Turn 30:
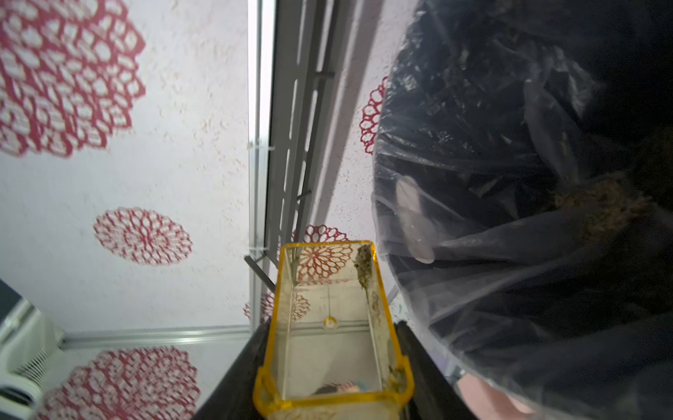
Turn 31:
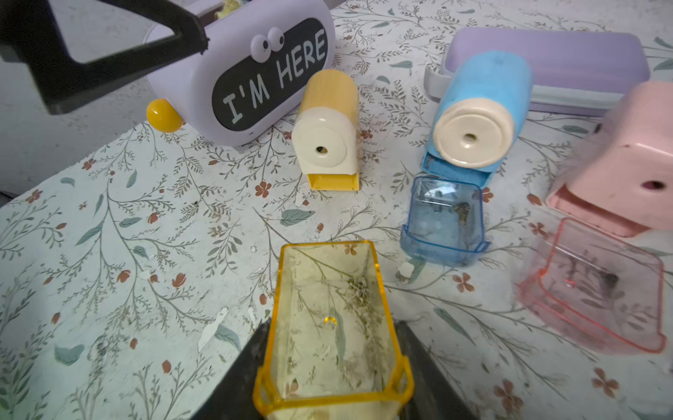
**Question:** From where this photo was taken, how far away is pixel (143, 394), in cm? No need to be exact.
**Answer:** Estimated at 16 centimeters.

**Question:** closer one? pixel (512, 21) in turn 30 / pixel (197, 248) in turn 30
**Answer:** Pixel (512, 21) in turn 30 is in front.

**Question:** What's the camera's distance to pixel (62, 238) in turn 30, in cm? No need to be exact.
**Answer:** About 46 centimeters from the camera.

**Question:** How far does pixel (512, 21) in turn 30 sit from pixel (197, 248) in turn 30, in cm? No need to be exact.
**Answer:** Somewhere around 61 centimeters.

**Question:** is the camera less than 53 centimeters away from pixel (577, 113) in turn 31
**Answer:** yep

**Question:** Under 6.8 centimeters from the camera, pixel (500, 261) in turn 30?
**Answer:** nope

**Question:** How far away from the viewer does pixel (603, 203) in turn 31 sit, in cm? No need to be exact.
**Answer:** Maybe 15 centimeters.

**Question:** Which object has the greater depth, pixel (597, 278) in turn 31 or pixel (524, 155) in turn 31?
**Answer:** It would be pixel (524, 155) in turn 31.

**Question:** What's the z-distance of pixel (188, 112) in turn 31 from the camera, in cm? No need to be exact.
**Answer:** I'd estimate 22 centimeters.

